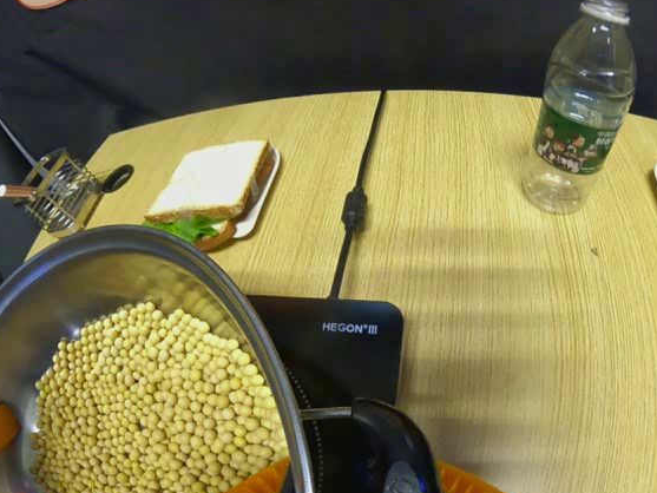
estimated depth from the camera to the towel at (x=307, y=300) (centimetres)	Can't see any towel
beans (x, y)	(x=151, y=435)
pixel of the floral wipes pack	Not in this picture
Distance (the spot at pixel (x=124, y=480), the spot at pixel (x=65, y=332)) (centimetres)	12.4
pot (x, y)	(x=69, y=282)
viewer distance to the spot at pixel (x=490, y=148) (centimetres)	36.7
